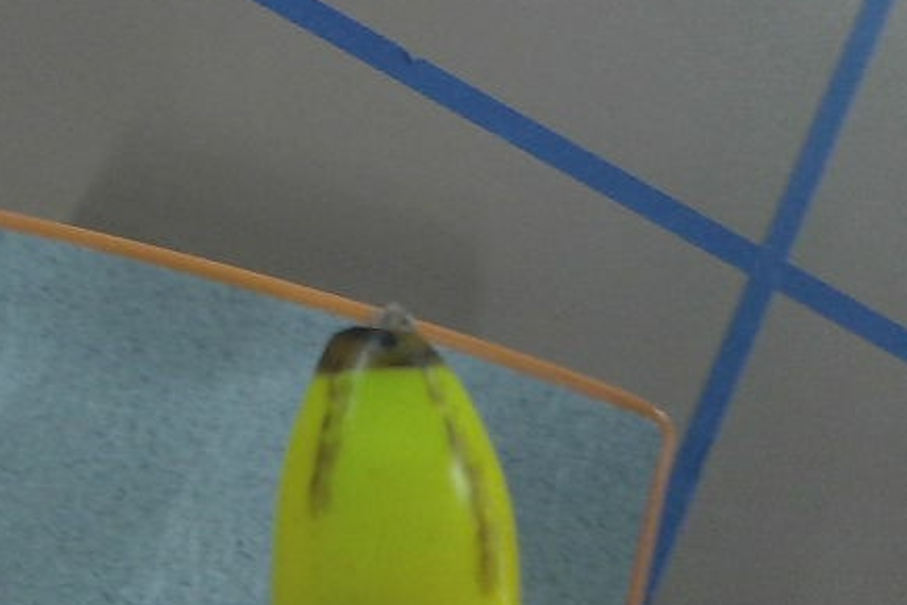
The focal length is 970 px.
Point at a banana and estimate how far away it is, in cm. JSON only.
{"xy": [394, 564], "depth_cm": 14.8}
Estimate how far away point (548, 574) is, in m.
0.238
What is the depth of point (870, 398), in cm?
32.0
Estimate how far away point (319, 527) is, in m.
0.153
